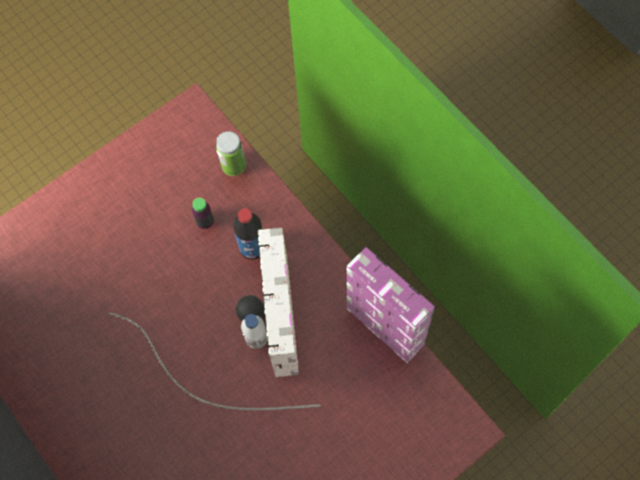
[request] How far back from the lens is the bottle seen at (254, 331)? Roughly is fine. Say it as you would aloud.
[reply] two hundred thirteen centimetres
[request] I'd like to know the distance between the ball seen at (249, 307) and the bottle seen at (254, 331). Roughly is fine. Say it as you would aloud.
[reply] nine centimetres
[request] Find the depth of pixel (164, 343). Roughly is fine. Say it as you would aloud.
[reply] two hundred twenty-four centimetres
